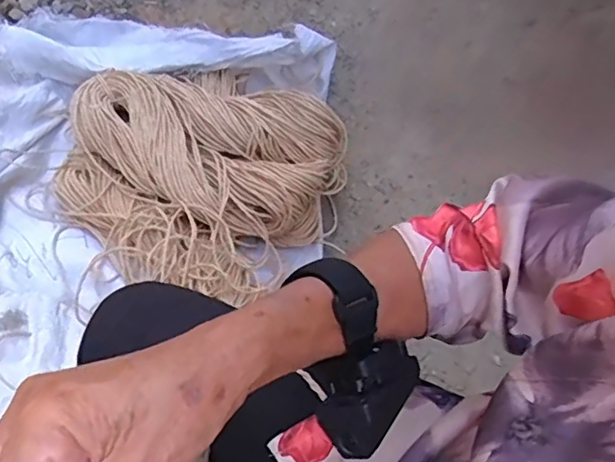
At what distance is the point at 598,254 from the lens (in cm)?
27.6

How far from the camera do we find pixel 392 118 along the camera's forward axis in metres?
1.285

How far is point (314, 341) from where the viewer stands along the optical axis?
0.946 feet

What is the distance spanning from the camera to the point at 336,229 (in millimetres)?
1069

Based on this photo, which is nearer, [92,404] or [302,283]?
[92,404]

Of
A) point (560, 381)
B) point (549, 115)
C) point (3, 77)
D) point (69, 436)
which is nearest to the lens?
point (69, 436)

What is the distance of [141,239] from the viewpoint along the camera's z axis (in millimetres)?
999

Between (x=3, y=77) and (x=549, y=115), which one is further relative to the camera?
(x=549, y=115)

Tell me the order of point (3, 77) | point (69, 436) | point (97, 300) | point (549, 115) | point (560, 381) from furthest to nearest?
point (549, 115)
point (3, 77)
point (97, 300)
point (560, 381)
point (69, 436)

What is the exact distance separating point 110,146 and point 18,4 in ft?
1.945

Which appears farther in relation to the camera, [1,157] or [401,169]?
[401,169]

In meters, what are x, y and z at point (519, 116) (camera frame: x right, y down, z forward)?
(0.501, -0.271, 1.336)

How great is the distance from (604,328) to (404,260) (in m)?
0.111

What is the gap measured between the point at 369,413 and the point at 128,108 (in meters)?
0.888

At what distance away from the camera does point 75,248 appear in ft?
3.264

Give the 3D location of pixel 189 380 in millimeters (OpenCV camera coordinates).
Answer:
(-50, 63, 240)

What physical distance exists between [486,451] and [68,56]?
1.099 meters

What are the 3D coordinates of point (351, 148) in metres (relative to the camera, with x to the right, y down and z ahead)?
(0.094, -0.173, 1.195)

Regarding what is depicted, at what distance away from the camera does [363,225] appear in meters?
1.066

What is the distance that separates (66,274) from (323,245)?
17.76 inches

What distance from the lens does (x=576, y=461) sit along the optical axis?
0.786 feet

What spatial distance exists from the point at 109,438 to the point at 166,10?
138.1cm

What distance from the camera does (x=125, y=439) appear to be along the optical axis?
0.732 feet
